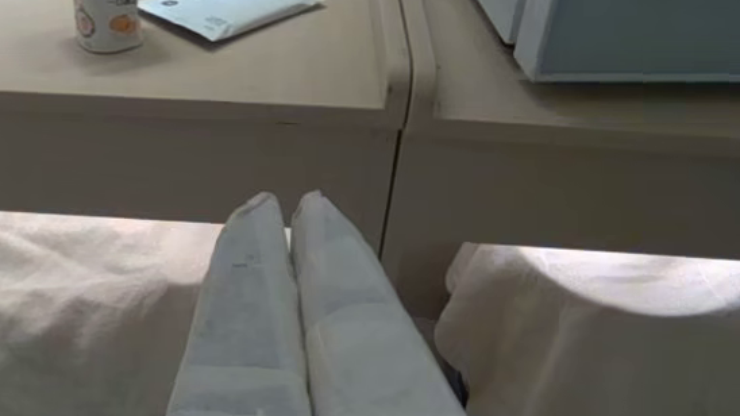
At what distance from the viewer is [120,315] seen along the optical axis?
81.9 centimetres

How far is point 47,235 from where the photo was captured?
87.6cm

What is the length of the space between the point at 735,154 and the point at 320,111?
0.861 feet

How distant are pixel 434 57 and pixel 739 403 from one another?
0.53 meters

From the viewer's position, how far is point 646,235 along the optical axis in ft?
2.12

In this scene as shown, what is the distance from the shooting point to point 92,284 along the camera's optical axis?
0.84 meters

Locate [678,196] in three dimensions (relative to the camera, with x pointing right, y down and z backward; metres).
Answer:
(0.198, -0.006, -0.625)

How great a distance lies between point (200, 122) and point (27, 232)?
0.40 metres

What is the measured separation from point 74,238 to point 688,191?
57.2 cm

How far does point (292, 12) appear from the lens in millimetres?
676

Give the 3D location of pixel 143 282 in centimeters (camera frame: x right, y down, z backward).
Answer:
(-22.0, 7.2, -82.3)

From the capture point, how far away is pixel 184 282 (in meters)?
0.81

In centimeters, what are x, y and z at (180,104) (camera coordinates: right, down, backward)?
(-12.4, -6.7, -55.9)

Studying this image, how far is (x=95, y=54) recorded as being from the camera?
0.60m

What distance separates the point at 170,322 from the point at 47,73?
12.63 inches

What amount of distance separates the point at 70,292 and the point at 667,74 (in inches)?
21.87

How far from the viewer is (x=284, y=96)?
1.879ft

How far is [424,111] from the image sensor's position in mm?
575
